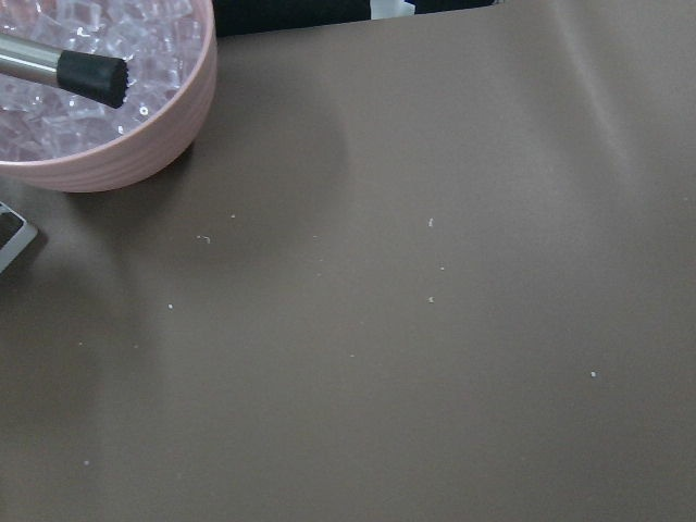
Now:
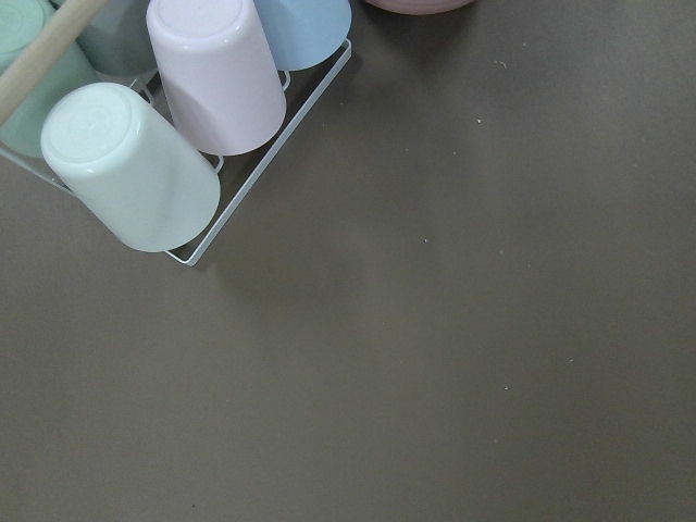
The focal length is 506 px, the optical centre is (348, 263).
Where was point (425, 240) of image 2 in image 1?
[84, 464]
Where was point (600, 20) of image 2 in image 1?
[323, 184]
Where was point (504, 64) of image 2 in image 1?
[208, 238]
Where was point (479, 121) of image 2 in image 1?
[170, 306]
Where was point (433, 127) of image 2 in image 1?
[116, 316]
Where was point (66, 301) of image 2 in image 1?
out of view
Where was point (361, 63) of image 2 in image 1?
[46, 243]
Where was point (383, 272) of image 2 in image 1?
[23, 510]
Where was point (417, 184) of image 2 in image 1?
[85, 388]
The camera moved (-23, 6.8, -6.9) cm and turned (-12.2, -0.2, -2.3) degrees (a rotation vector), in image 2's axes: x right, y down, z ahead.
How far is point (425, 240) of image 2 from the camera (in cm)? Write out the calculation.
In image 1: (84, 464)
Lens distortion: small
Without the rotation = (84, 464) rotated by (12.2, 0.2, 2.3) degrees = (96, 337)
Shift in x = 96 - 425 = -329 px
Pixels from centre = 96 - 348 = -252 px
Depth = (focal length · move right - pixels from centre · move ahead) / shift = (506 · (-23) - (-252) · (-6.9)) / (-329) = (-11638 - 1738.8) / (-329) = -13376.8 / (-329) = 40.7 cm
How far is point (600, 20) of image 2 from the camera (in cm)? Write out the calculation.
In image 1: (323, 184)
Lens distortion: small
Without the rotation = (323, 184) rotated by (12.2, 0.2, 2.3) degrees = (329, 67)
Shift in x = 329 - 600 = -271 px
Pixels from centre = 329 - 348 = -19 px
Depth = (focal length · move right - pixels from centre · move ahead) / shift = (506 · (-23) - (-19) · (-6.9)) / (-271) = (-11638 - 131.1) / (-271) = -11769.1 / (-271) = 43.4 cm
